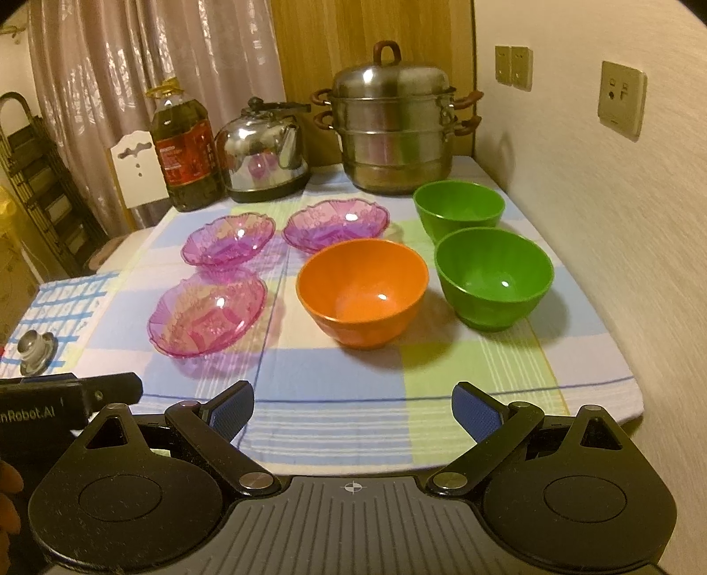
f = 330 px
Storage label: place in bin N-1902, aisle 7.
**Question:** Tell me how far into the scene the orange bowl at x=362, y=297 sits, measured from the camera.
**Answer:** About 433 mm.

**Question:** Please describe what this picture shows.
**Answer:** The picture shows an open gripper in front of a table with a checked covering, on which colourful bowls, a metal kettle, a bottle of dark liquid and a stacked metal pot are arranged beside a wall.

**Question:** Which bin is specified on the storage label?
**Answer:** The storage label specifies bin N-1902.

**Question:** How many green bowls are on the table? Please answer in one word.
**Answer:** Two

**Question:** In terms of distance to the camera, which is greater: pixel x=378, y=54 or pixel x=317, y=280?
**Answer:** Pixel x=378, y=54.

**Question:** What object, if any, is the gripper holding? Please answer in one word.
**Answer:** Nothing

